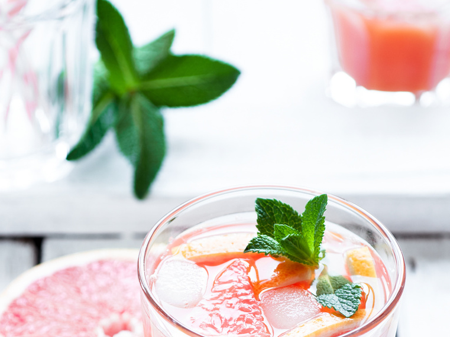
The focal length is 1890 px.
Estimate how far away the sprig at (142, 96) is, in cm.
82.7
